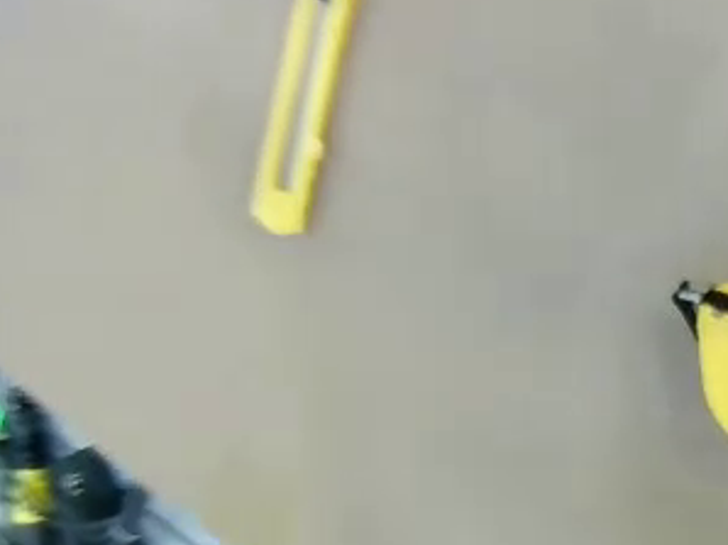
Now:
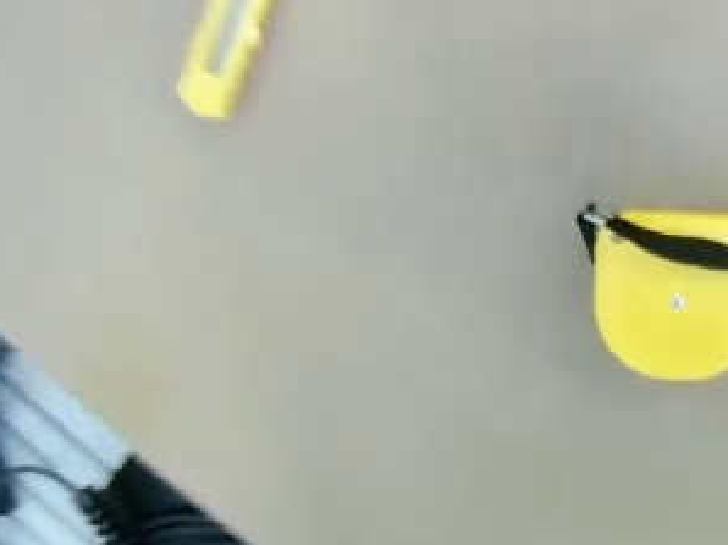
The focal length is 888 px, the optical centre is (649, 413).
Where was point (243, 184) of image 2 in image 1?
[331, 297]
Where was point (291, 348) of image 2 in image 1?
[400, 454]
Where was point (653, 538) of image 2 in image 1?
out of view
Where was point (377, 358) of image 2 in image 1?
[484, 454]
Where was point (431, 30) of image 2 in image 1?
[488, 118]
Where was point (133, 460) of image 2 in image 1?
out of view
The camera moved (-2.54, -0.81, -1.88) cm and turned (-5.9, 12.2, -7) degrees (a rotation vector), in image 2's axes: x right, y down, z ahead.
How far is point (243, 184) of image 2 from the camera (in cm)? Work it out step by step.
Match in image 1: (331, 297)
Lens distortion: too large to triangulate
Depth by eye: about 30.4 cm
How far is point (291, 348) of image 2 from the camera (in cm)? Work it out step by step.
Match in image 1: (400, 454)
Lens distortion: too large to triangulate
Depth by eye: about 32.2 cm
